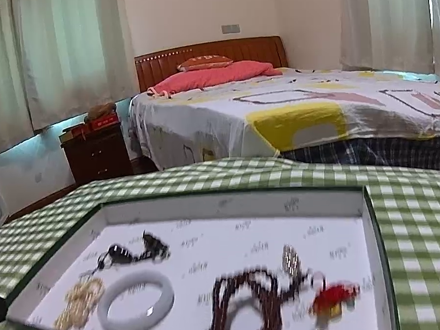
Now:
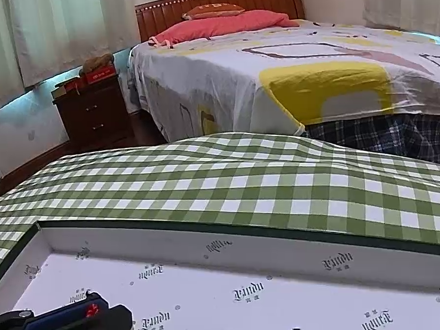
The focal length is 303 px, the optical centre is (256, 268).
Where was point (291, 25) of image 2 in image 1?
[275, 73]
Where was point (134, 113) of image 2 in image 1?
[135, 159]
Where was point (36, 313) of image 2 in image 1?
[101, 253]
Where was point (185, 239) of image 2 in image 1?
[206, 201]
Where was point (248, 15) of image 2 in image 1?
[236, 66]
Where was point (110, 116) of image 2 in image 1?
[113, 162]
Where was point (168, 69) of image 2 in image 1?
[171, 117]
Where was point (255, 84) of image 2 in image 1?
[244, 123]
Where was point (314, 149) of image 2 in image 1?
[286, 164]
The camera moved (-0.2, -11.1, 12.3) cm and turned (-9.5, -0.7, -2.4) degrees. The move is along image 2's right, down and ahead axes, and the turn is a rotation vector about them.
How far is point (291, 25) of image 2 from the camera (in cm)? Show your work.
Same point in image 1: (275, 73)
Lens distortion: too large to triangulate
Depth by eye ≈ 154.7 cm
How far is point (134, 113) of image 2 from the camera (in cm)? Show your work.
Same point in image 1: (135, 159)
Lens distortion: too large to triangulate
Depth by eye ≈ 187.4 cm
